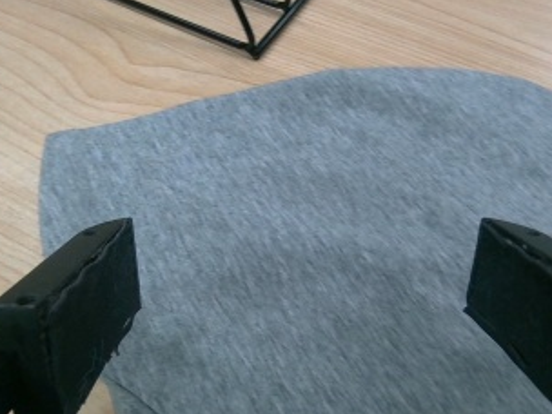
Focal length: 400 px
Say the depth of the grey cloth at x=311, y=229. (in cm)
Approximately 13.5 cm.
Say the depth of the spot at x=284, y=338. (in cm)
Approximately 11.7 cm.
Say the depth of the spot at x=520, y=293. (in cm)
Approximately 7.7 cm.
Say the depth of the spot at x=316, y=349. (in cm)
Approximately 11.6 cm.
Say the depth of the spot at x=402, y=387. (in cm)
Approximately 11.1 cm.
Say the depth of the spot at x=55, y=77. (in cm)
Approximately 17.4 cm.
